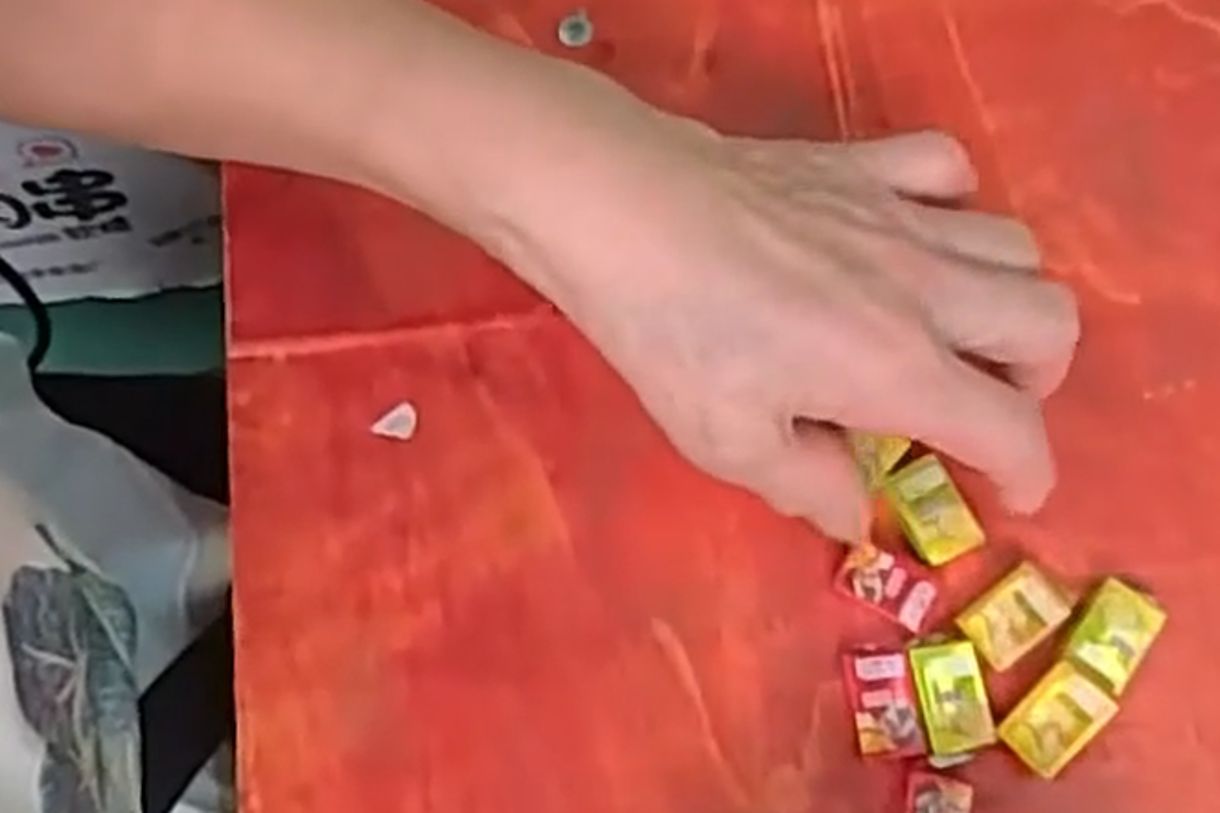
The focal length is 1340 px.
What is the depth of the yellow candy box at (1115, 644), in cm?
34.2
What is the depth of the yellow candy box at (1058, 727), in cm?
33.4
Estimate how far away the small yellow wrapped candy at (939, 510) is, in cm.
35.1
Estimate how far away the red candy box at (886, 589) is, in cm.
34.4
